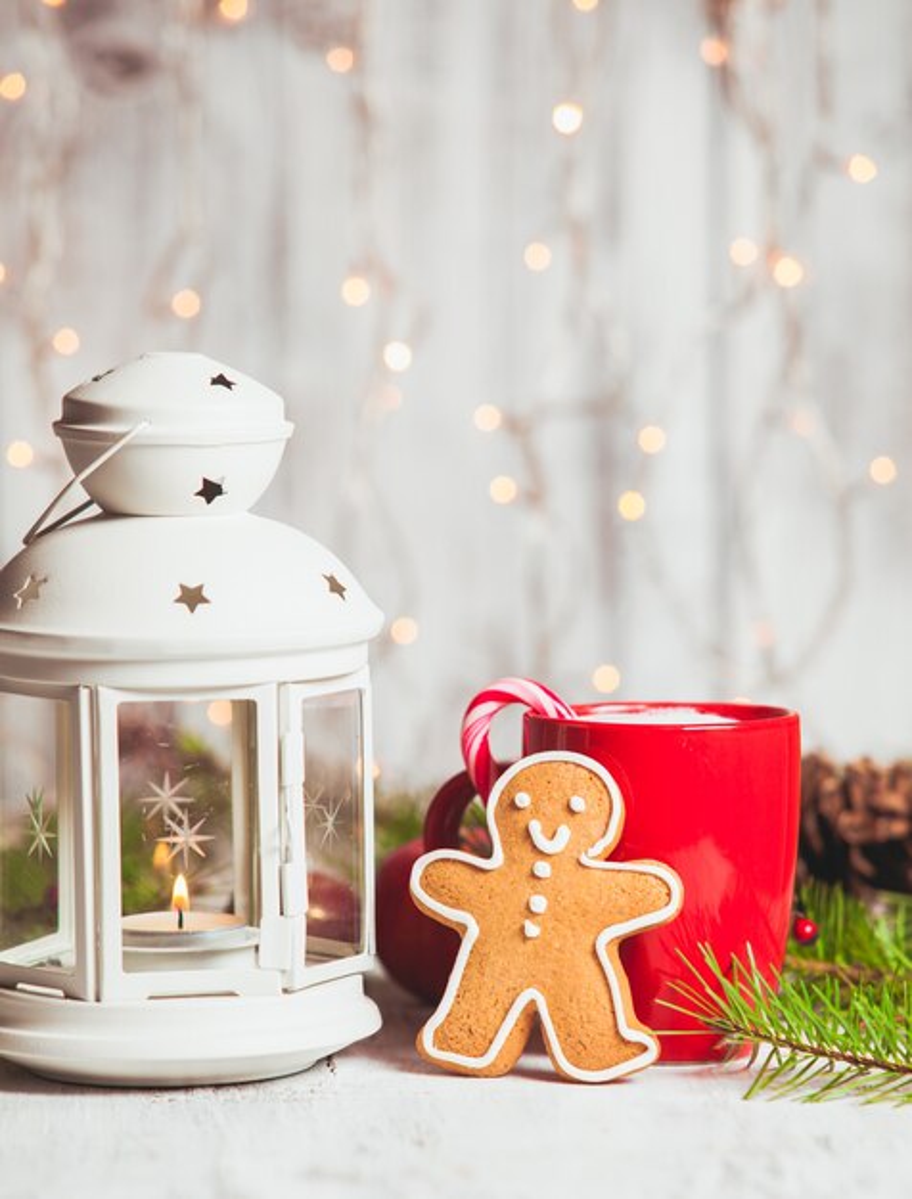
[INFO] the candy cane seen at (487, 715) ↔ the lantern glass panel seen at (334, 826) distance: 62 millimetres.
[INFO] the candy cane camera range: 845 millimetres.
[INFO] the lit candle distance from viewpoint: 802 millimetres.
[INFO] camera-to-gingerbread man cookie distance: 793 millimetres.
